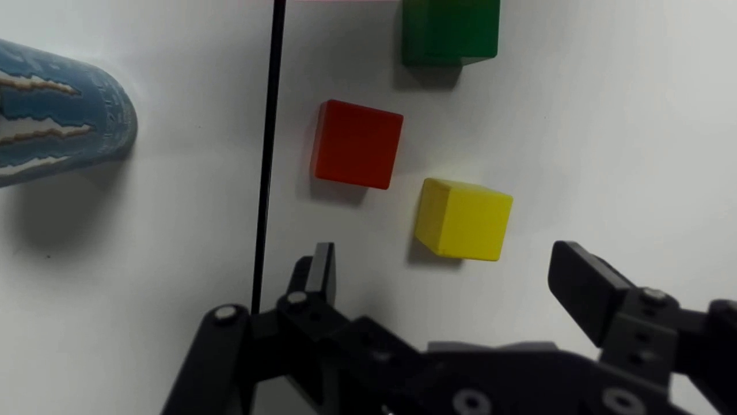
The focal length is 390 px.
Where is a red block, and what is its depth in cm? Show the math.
Location: (357, 136)
Edges: (315, 136), (395, 153)
Apparent size = √((395 − 315)² + (153 − 136)²) = 82 px
Actual size ≈ 5.2 cm
Depth = focal length × actual size / apparent size = 390 × 5.2 / 82 = 24.7 cm
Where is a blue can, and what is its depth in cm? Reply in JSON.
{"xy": [67, 114], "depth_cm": 18.2}
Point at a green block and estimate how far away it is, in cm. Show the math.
Location: (449, 26)
Edges: (402, 33), (498, 33)
Apparent size = 498 − 402 = 96 px
Actual size ≈ 6.4 cm
Depth = focal length × actual size / apparent size = 390 × 6.4 / 96 = 26.0 cm
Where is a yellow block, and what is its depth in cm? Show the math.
Location: (464, 209)
Edges: (418, 213), (505, 229)
Apparent size = √((505 − 418)² + (229 − 213)²) = 88 px
Actual size ≈ 6.6 cm
Depth = focal length × actual size / apparent size = 390 × 6.6 / 88 = 29.2 cm
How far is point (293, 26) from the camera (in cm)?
27.2
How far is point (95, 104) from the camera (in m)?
0.21
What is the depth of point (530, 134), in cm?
32.4
